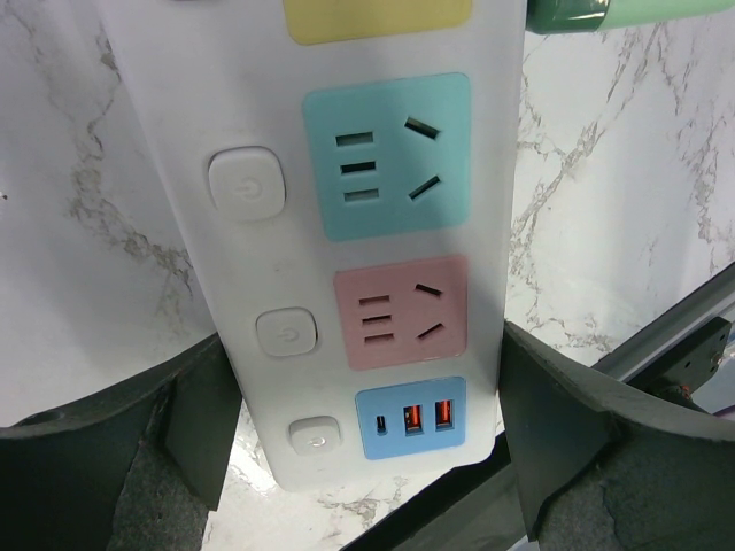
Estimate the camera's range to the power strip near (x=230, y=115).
87 millimetres

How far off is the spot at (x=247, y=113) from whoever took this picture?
87 millimetres

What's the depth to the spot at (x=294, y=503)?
210 millimetres

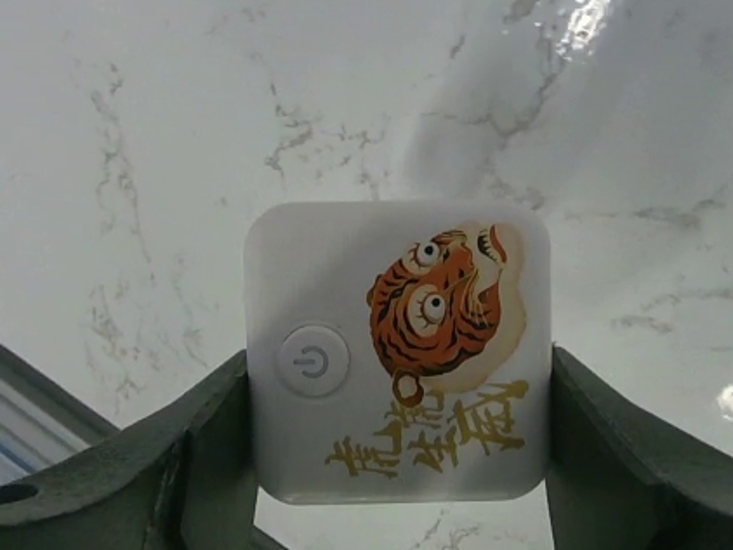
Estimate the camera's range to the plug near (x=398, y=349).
127 millimetres

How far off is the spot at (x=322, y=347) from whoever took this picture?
128 millimetres

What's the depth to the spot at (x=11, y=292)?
353 millimetres

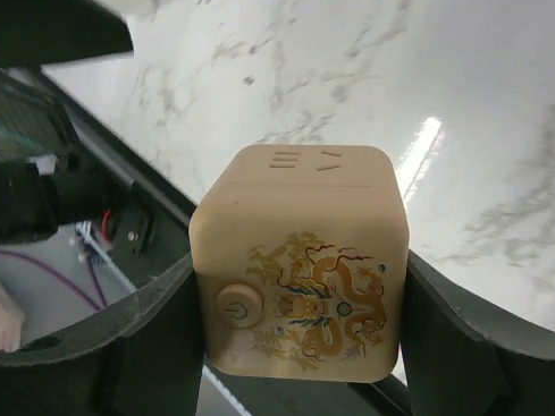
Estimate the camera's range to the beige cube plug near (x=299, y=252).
112 millimetres

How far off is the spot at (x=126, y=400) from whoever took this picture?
79 millimetres

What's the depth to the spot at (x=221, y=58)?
400 millimetres

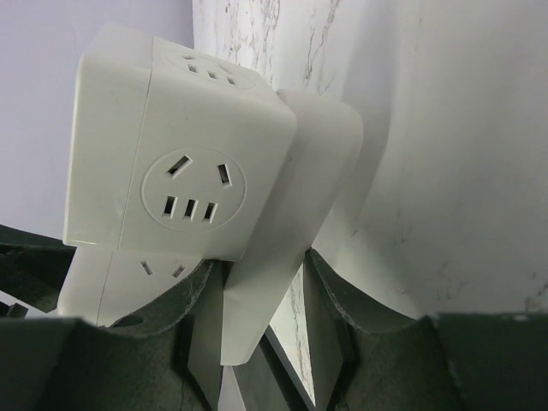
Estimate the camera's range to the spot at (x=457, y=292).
100 millimetres

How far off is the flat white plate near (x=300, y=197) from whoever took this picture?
119 millimetres

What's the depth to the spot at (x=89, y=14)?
591 millimetres

